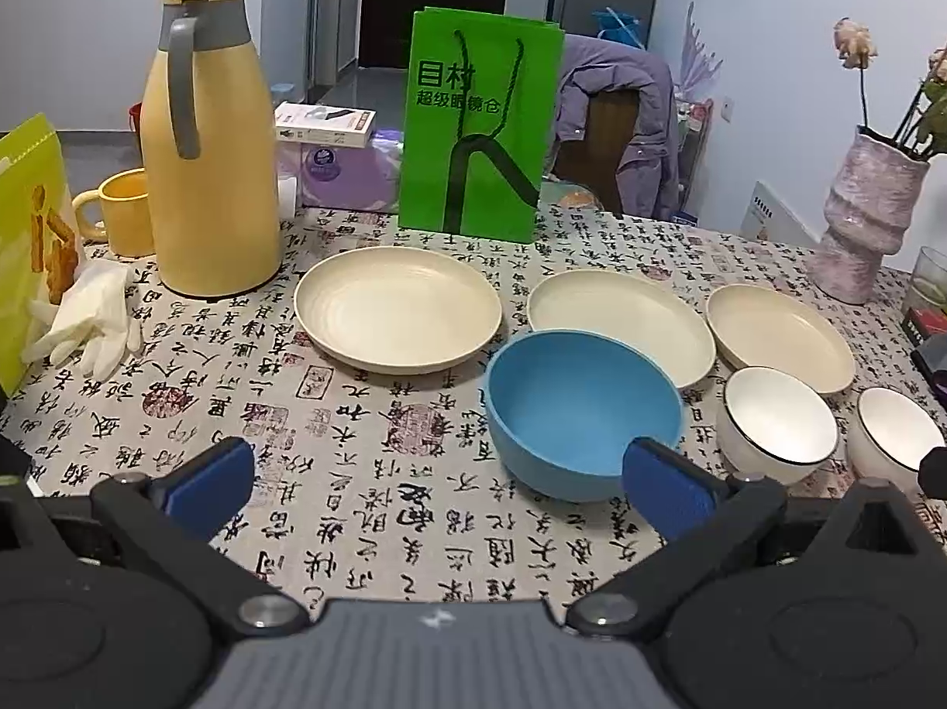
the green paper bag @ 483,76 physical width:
17.4 centimetres
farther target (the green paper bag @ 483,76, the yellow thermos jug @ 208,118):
The green paper bag
